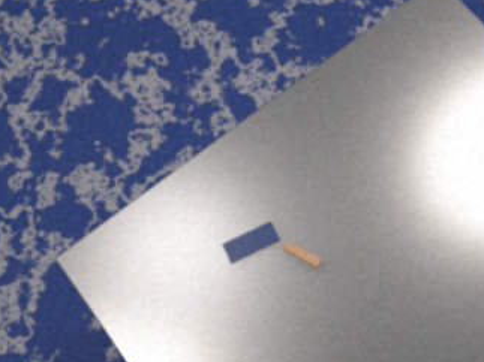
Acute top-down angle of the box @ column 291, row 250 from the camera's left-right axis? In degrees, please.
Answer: Roughly 31°.
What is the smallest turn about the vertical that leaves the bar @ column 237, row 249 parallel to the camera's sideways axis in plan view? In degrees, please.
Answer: Roughly 25°.
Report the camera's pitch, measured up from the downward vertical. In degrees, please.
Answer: Roughly 18°.
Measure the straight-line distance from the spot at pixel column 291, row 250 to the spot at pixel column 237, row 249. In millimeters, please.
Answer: Roughly 75 millimetres.
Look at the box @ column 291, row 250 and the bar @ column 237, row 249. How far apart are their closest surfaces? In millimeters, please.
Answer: Roughly 11 millimetres.
